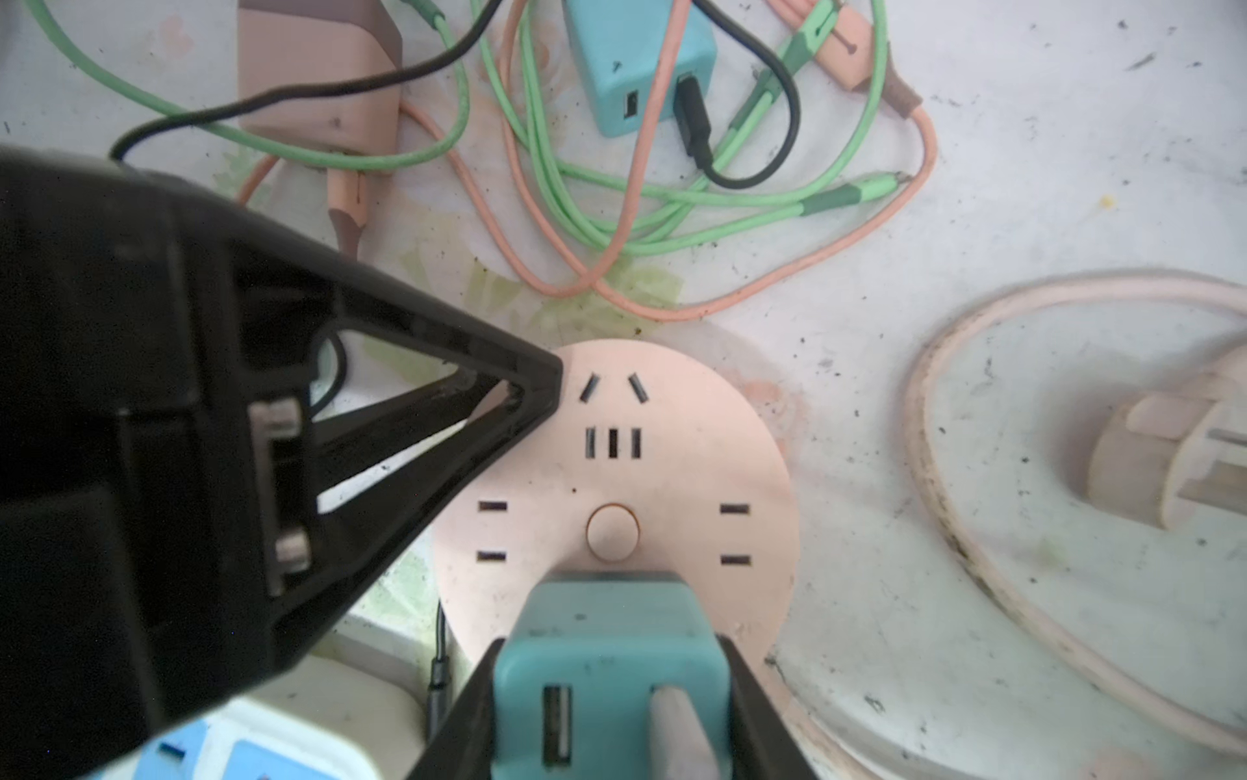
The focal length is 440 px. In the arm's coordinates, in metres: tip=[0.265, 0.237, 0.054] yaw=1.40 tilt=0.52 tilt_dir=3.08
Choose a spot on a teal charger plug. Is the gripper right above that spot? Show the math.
Teal charger plug: at (612, 30)
Spot straight below the gripper: (606, 663)
Offset right in the picture ≈ 0.001 m
Offset up in the picture ≈ 0.161 m
Picture right, in the arm's axes = (cos(yaw), sin(yaw)) = (cos(1.40), sin(1.40)) = (0.170, 0.985)
Picture up, in the arm's axes = (-sin(yaw), cos(yaw)) = (-0.985, 0.170)
Move = offset right * picture right + offset up * picture up = 0.001 * (0.170, 0.985) + 0.161 * (-0.985, 0.170) = (-0.158, 0.028) m
Goal = tip + move = (0.265, 0.237) + (-0.158, 0.028) = (0.107, 0.265) m
Length of the move = sqrt((-0.158)^2 + 0.028^2) = 0.160 m
Lined up (within 0.02 m)? 0.160 >= 0.02, so no
